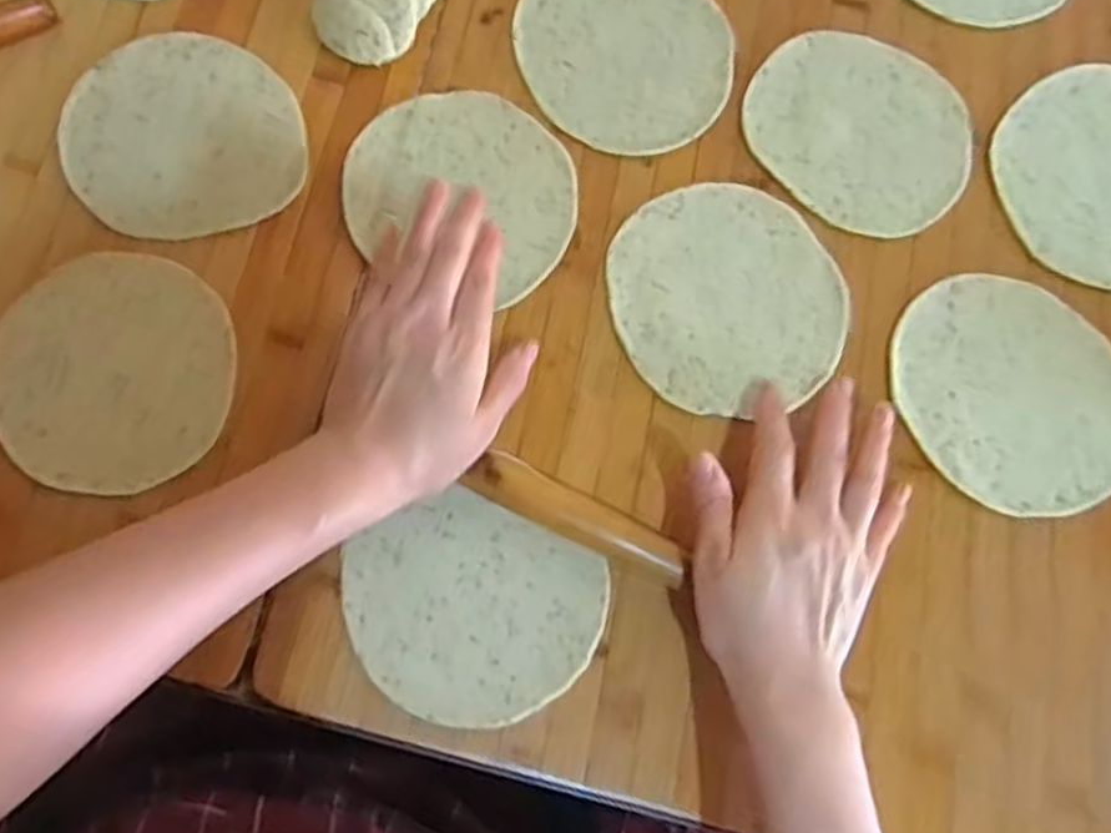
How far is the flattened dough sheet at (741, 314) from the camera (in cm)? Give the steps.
Edge pixels: (607, 299), (849, 299)
True span ≈ 13.5 cm
Apparent span = 849 - 607 = 242 px
Focal length ≈ 870 px
Depth = focal length × true span / apparent span = 870 × 13.5 / 242 = 48.5 cm
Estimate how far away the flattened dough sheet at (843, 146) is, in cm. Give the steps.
Edge pixels: (741, 130), (973, 130)
True span ≈ 13.9 cm
Apparent span = 973 - 741 = 232 px
Depth = focal length × true span / apparent span = 870 × 13.9 / 232 = 52.1 cm
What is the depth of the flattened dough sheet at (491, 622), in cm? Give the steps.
Edge pixels: (340, 604), (610, 604)
True span ≈ 13.6 cm
Apparent span = 610 - 340 = 270 px
Depth = focal length × true span / apparent span = 870 × 13.6 / 270 = 43.8 cm
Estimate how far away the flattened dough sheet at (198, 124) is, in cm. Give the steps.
Edge pixels: (56, 137), (307, 137)
True span ≈ 14.6 cm
Apparent span = 307 - 56 = 251 px
Depth = focal length × true span / apparent span = 870 × 14.6 / 251 = 50.6 cm
